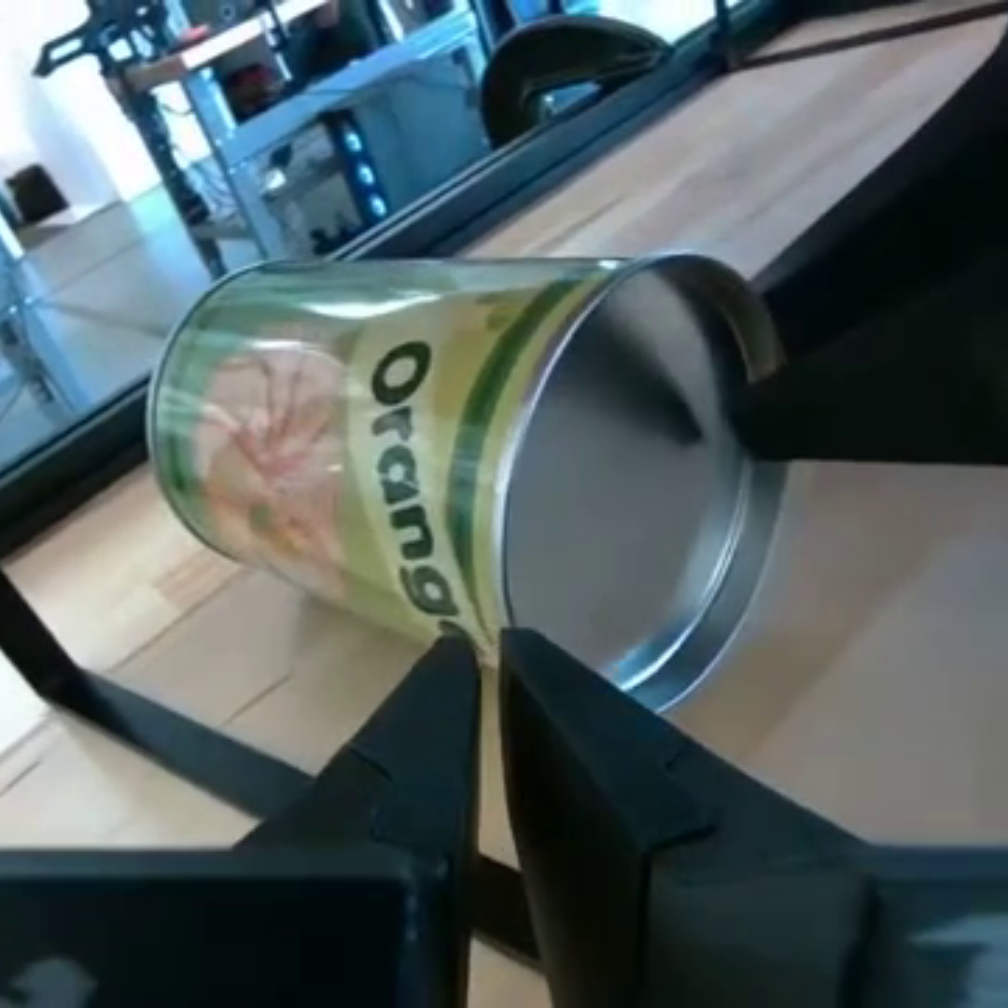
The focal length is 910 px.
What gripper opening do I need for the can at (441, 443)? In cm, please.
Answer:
5.5 centimeters.
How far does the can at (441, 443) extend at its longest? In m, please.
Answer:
0.111 meters.
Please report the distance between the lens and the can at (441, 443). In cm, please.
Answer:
11.8 centimeters.
